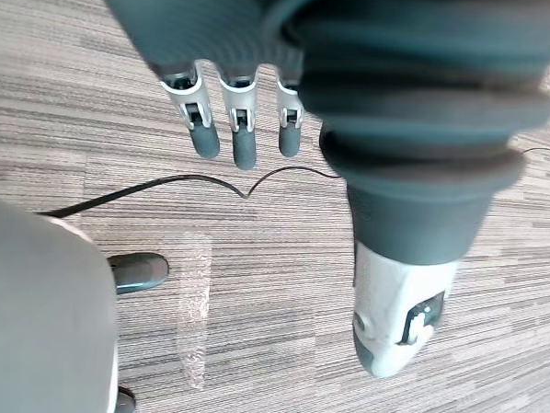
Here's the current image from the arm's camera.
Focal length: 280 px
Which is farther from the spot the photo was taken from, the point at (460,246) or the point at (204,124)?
the point at (204,124)
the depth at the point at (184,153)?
60.3 cm
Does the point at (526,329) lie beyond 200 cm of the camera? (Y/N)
N
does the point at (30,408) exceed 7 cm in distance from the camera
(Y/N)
Y
